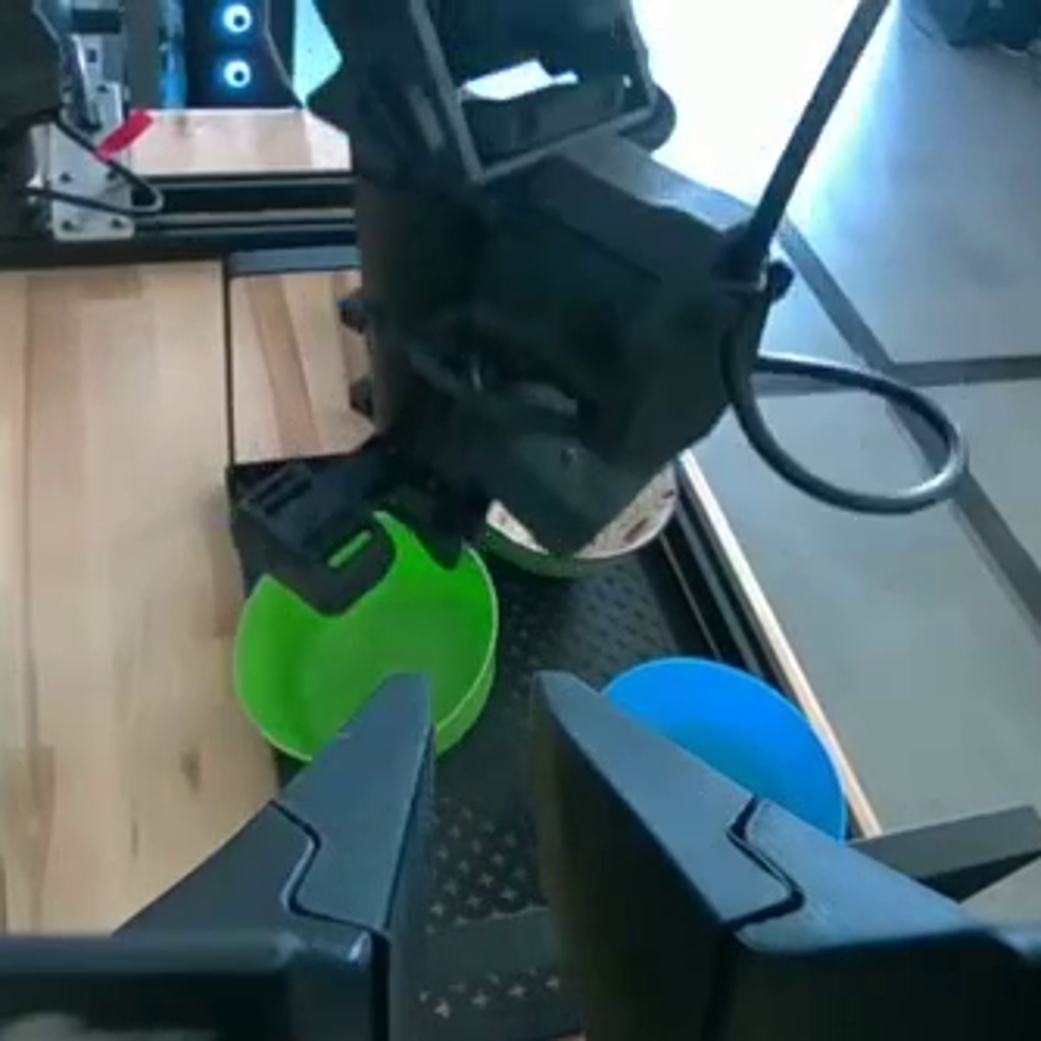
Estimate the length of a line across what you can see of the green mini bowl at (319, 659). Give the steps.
Real size ≈ 11.6 cm
Edge pixels: (239, 642), (498, 630)
Size in pixels = √((498 - 239)² + (642 - 630)²) = 259 px
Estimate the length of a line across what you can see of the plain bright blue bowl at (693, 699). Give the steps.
Real size ≈ 9.8 cm
Edge pixels: (640, 664), (841, 789)
Size in pixels = √((841 - 640)² + (789 - 664)²) = 237 px
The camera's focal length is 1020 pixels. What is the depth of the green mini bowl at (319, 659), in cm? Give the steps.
Depth = focal length × real size / size in pixels = 1020 × 11.6 / 259 = 45.7 cm
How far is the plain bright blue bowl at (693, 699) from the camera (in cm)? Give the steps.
Depth = focal length × real size / size in pixels = 1020 × 9.8 / 237 = 42.2 cm
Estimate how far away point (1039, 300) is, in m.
2.283
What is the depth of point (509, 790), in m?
0.473
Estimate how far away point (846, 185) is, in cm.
250.7
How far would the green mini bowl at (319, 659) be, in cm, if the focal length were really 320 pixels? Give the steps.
Depth = focal length × real size / size in pixels = 320 × 11.6 / 259 = 14.3 cm
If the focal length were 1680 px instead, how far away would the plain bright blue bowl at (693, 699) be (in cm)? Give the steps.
Depth = focal length × real size / size in pixels = 1680 × 9.8 / 237 = 69.5 cm
